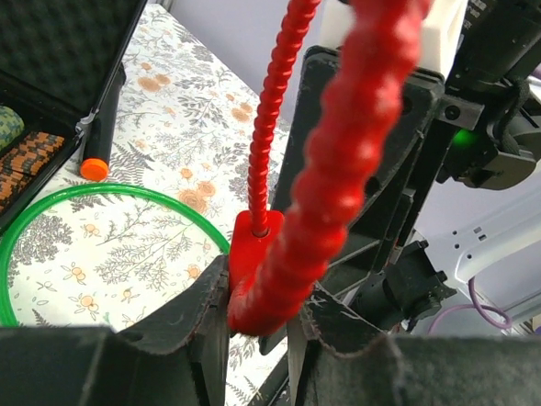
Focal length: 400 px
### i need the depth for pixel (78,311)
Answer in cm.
approx. 39.1 cm

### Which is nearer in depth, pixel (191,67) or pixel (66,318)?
pixel (66,318)

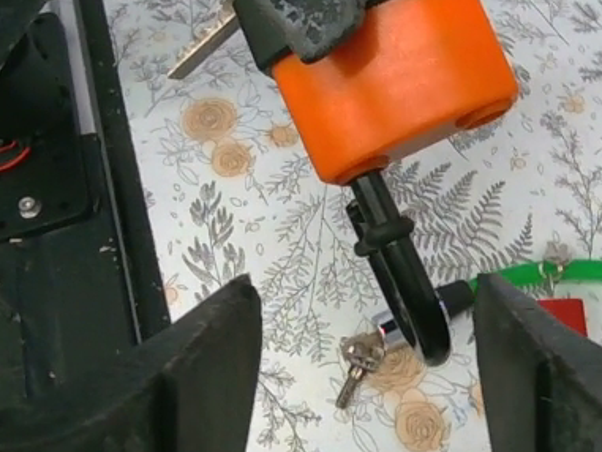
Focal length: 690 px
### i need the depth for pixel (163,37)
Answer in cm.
approx. 53.7 cm

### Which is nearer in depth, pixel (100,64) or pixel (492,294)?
pixel (492,294)

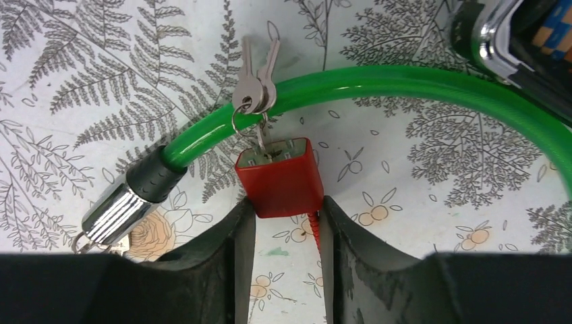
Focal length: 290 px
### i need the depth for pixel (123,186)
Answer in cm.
approx. 13.1 cm

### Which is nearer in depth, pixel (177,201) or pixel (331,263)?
pixel (331,263)

